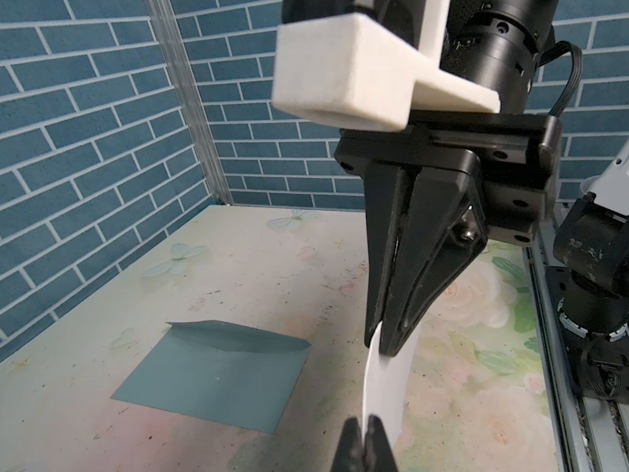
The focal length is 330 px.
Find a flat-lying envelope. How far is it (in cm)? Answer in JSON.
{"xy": [221, 370], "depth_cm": 42.5}
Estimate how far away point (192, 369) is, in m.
0.430
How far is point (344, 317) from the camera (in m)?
0.477
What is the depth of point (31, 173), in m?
0.510
